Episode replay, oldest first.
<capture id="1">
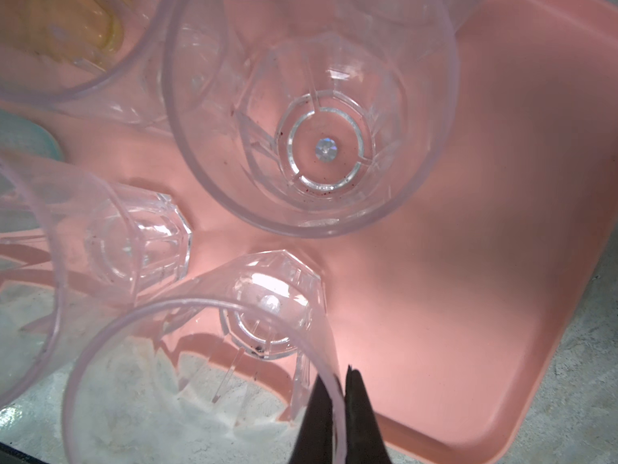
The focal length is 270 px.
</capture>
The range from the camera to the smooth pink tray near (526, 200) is 158 mm.
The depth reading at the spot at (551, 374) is 168 mm.
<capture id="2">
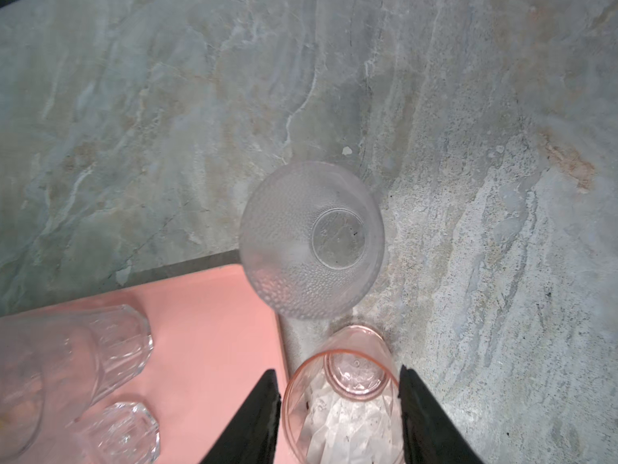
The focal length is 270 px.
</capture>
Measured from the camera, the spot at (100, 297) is 284 mm away.
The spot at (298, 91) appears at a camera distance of 256 mm.
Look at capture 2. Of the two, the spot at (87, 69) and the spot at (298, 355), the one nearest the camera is the spot at (298, 355).
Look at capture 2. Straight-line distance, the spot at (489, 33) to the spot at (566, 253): 182 mm.
